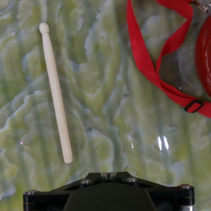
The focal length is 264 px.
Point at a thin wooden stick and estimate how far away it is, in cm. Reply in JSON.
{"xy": [55, 93], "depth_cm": 42.4}
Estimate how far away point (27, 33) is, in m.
0.42
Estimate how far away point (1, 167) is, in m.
0.46
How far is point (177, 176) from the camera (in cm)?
45.3
